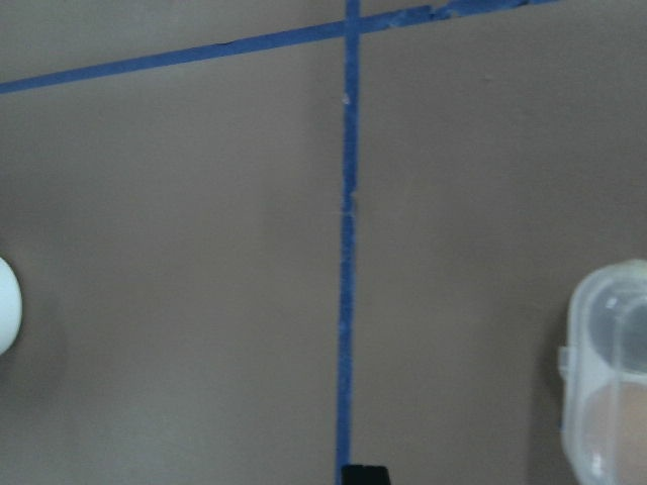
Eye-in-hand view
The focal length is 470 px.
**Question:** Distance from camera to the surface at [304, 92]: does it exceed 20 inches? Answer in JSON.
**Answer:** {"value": false}

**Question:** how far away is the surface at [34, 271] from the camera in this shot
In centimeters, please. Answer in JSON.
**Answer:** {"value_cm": 42.1}

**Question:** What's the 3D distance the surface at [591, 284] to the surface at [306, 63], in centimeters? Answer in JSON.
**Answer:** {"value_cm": 21.2}

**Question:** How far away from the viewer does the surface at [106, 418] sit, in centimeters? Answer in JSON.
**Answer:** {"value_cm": 38.3}

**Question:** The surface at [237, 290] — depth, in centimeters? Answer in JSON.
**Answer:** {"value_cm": 32.9}

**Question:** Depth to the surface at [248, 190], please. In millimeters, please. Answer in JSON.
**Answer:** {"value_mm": 325}

